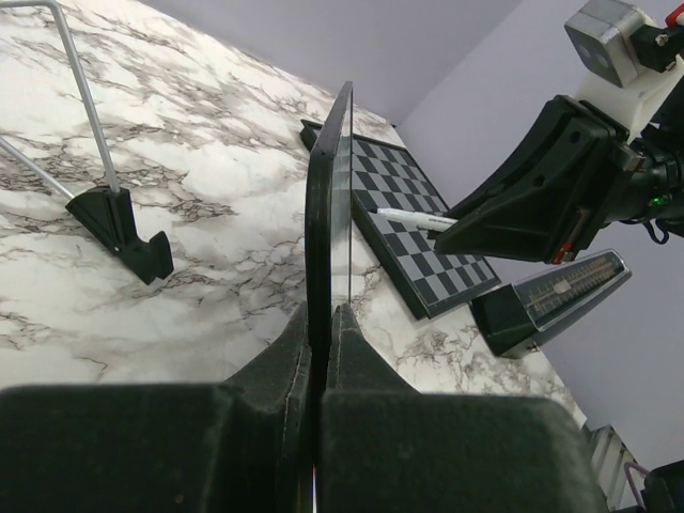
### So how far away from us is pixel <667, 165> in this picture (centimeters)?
It's about 27.0 cm away.

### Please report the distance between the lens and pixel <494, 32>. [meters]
About 0.839 m.

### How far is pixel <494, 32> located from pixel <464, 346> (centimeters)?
My estimate is 65.9 cm.

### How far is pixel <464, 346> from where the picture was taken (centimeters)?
Maybe 55.2 cm.

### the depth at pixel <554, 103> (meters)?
About 0.272 m from the camera.

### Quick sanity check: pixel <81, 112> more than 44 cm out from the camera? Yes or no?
No

